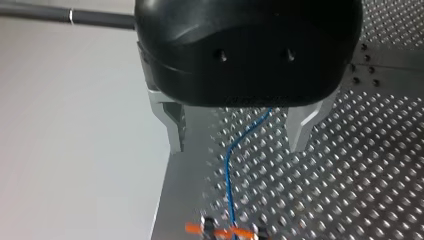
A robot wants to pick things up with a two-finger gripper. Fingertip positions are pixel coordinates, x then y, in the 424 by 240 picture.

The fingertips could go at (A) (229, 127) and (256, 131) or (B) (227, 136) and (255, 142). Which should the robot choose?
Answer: B

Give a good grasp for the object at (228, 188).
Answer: [[228, 139], [242, 152]]

